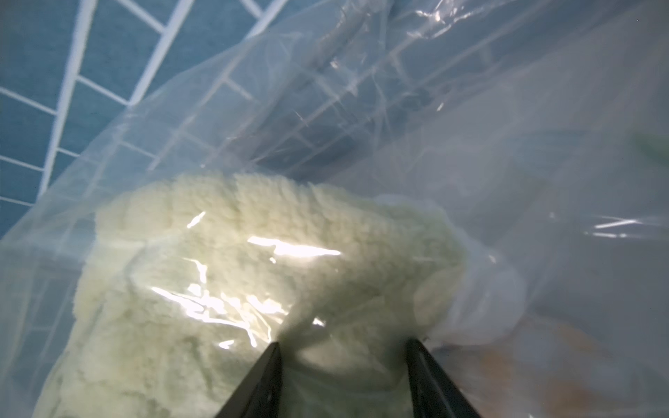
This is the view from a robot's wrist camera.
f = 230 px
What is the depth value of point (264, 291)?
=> 88 mm or so.
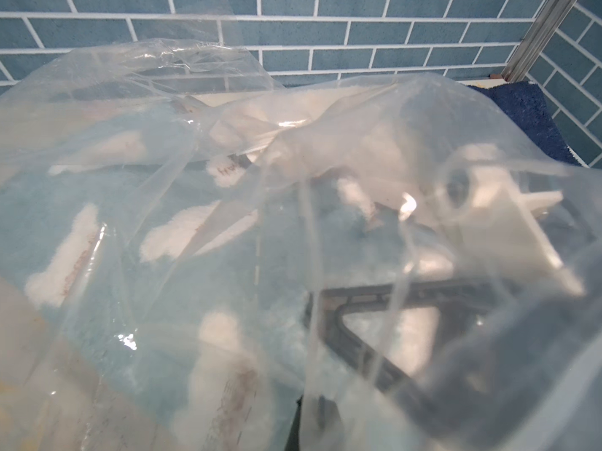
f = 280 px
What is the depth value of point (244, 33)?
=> 451 mm or so.
